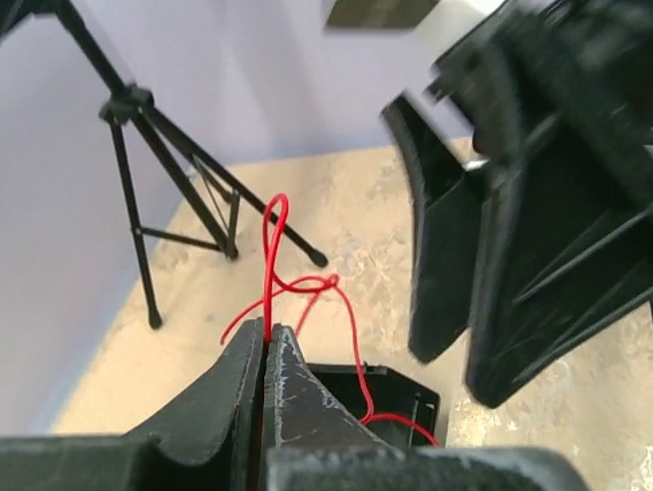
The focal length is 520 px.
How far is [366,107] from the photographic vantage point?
0.836 m

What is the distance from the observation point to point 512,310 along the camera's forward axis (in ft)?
0.567

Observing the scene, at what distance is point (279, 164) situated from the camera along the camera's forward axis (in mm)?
920

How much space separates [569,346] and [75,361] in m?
0.753

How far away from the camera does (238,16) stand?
2.546 ft

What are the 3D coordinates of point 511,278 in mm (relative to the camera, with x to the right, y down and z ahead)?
(59, 11, 171)

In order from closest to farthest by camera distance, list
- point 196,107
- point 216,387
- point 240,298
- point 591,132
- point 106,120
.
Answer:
point 216,387
point 591,132
point 106,120
point 240,298
point 196,107

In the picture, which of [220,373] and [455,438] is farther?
[455,438]

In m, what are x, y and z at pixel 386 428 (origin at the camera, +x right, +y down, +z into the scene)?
(0.061, 0.186, 0.533)

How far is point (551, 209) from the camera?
17.0cm

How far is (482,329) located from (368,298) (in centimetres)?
48.4

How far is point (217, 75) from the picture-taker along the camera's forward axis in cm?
86.5

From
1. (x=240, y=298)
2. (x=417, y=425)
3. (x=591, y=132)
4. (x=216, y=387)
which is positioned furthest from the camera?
(x=240, y=298)

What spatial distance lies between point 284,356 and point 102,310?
0.783 meters

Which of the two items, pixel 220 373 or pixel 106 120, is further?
pixel 106 120

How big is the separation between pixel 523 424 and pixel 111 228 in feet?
2.195

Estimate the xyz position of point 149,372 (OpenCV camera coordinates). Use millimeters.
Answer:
(-240, 172, 694)

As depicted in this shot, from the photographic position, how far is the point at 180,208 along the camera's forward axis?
0.942 meters

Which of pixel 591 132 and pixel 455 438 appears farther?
pixel 455 438

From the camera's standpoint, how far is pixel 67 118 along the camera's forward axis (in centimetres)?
78.1

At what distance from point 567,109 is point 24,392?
0.757m

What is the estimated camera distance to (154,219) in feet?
2.990

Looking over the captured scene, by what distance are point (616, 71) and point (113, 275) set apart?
0.799 metres
